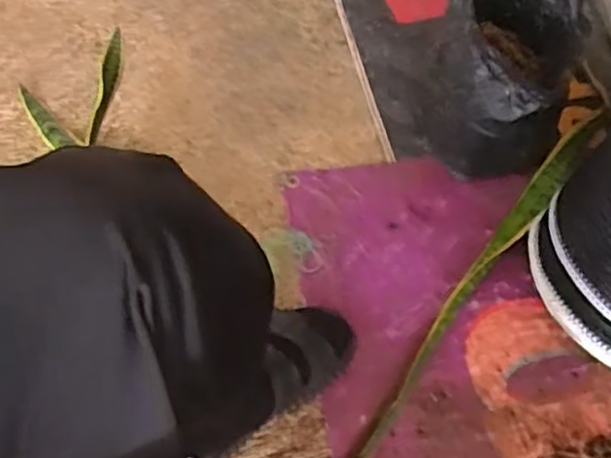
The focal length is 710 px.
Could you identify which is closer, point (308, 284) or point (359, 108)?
point (308, 284)

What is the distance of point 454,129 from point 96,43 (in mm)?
512

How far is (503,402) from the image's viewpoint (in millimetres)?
786

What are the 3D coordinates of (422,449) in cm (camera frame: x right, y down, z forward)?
(12.5, 23.6, 74.7)

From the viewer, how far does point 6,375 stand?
351mm

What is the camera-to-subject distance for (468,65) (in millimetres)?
794

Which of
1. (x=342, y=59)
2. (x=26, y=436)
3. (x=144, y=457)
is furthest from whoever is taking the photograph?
(x=342, y=59)

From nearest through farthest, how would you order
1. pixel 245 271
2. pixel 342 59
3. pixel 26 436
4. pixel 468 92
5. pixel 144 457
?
pixel 26 436 → pixel 144 457 → pixel 245 271 → pixel 468 92 → pixel 342 59

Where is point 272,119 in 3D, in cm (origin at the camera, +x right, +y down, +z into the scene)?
(-4.4, -14.6, 95.0)

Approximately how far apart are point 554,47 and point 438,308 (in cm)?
36.4

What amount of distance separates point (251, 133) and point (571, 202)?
1.352 ft

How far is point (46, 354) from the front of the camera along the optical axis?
354 mm

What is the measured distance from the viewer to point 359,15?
1.074m

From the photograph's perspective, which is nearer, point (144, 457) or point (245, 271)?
point (144, 457)

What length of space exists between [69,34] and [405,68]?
18.64 inches

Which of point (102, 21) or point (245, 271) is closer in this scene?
point (245, 271)

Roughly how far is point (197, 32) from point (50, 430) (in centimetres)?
76.6

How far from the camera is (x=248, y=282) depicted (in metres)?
0.545

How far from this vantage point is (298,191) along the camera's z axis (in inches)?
35.22

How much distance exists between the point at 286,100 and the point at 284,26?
139 millimetres

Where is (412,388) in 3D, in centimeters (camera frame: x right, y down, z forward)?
(11.8, 17.7, 77.4)

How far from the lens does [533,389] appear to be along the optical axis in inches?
31.25

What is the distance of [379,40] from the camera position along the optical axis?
1.048m
